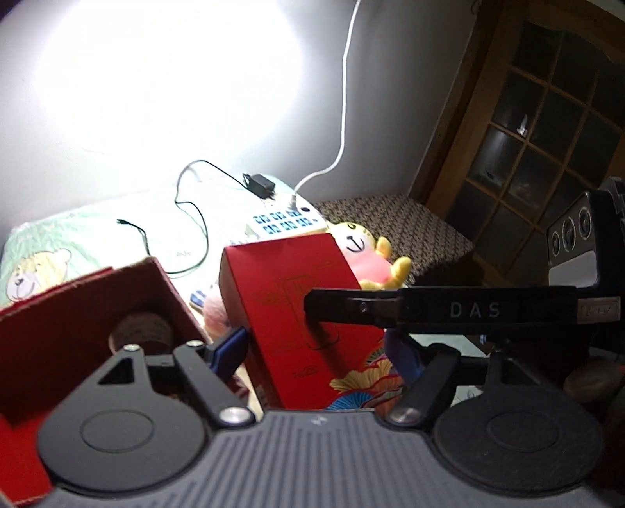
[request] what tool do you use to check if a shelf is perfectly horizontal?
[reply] a spirit level
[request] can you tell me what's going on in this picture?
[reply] a black gripper is reaching toward a red box with colorful fan designs, with another red box, a plush toy and a power strip with cables nearby.
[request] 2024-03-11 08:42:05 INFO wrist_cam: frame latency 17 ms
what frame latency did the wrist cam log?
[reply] the wrist cam logged a frame latency of 17 ms.
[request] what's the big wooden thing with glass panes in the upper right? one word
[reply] door
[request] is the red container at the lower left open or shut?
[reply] it's open
[request] Please report the distance between the lens and the red gift box near 297,313.
[reply] 14.9 cm
